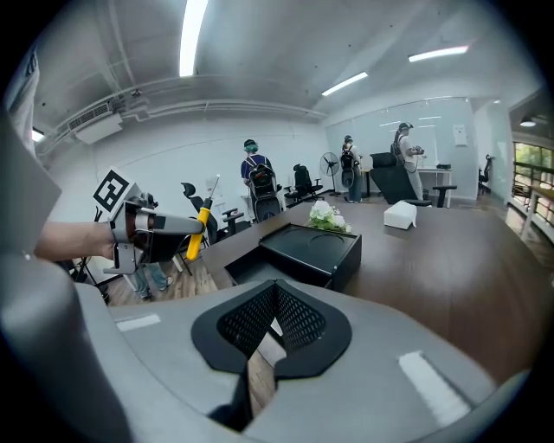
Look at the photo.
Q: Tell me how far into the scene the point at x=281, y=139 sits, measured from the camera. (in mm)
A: 3363 millimetres
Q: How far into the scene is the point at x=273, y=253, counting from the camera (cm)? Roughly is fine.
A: 32 centimetres
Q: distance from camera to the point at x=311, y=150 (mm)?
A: 3928 millimetres
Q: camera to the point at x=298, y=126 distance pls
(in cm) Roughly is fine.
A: 360 centimetres
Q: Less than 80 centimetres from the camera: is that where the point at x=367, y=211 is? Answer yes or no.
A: yes
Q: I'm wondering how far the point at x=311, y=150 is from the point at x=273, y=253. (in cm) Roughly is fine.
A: 439 centimetres
